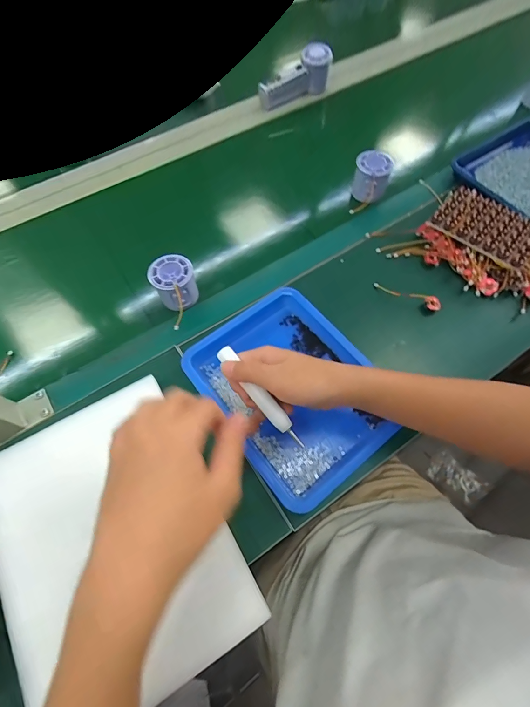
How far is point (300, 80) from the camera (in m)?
0.622
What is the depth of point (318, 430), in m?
0.364
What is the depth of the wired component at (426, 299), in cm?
43.6
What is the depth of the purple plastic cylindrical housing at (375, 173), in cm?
52.1
